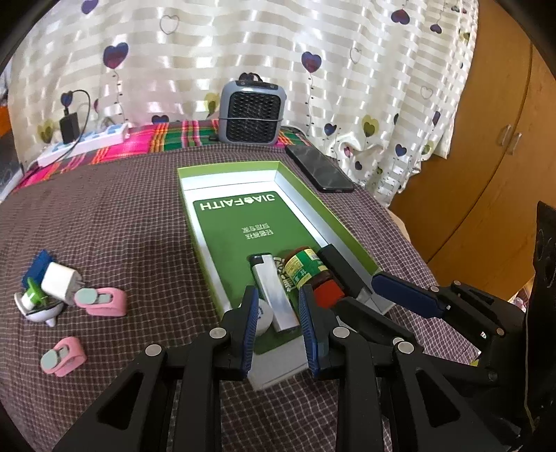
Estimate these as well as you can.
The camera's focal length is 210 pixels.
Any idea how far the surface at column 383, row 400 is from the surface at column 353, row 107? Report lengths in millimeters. 711 mm.
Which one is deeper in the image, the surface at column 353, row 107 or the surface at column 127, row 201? The surface at column 353, row 107.
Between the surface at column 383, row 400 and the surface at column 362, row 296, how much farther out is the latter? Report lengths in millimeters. 114 mm.
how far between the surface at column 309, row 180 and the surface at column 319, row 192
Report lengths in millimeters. 34 mm.
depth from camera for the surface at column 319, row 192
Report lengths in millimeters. 329 mm.
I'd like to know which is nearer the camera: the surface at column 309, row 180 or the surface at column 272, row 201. The surface at column 272, row 201.
